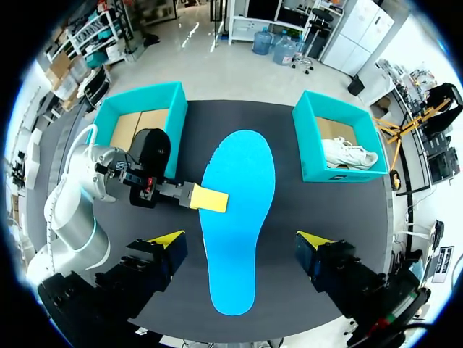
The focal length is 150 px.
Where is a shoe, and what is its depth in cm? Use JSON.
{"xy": [340, 151], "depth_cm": 45.3}
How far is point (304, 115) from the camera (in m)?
0.47
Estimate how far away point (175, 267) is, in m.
0.08
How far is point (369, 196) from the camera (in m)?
0.52
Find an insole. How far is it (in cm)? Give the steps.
Location: (240, 170)
Endpoints: (200, 215), (260, 226)
Span in pixels = √((260 − 200)² + (226 − 215)²) = 61 px
True span ≈ 7.1 cm
Depth = focal length × true span ÷ span in pixels = 150 × 7.1 ÷ 61 = 17.5 cm
